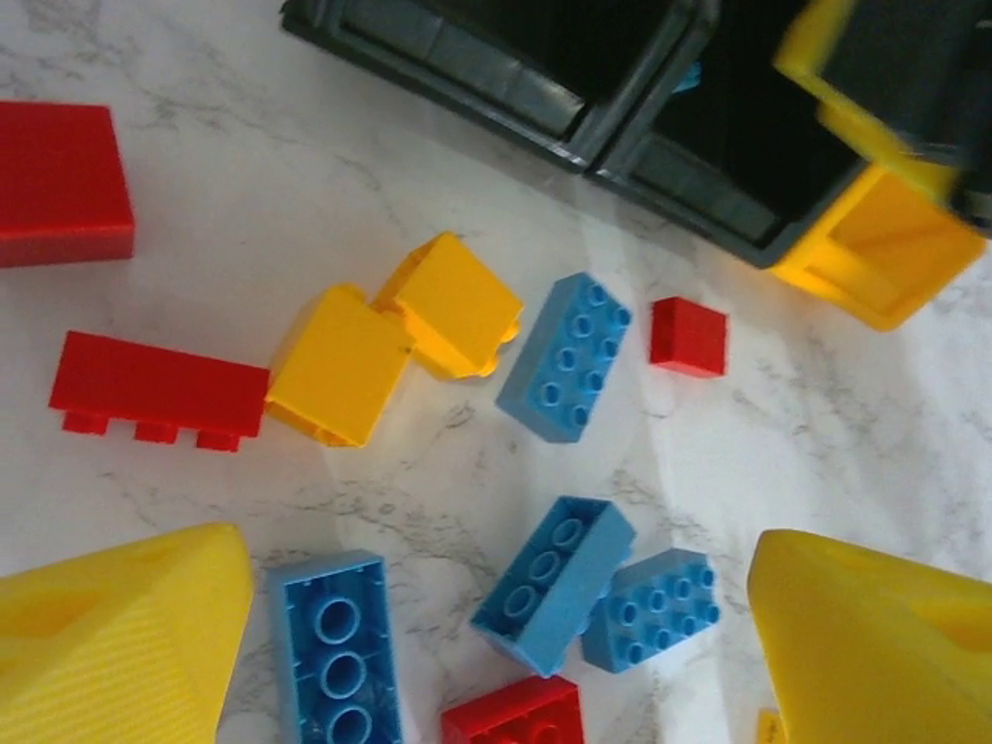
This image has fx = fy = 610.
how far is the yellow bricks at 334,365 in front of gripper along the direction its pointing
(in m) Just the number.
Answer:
0.085
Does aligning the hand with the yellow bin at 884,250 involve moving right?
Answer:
Yes.
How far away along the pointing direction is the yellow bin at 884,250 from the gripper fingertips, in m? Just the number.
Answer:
0.290
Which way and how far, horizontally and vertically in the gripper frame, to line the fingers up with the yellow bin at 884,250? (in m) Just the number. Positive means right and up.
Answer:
0.231, -0.045
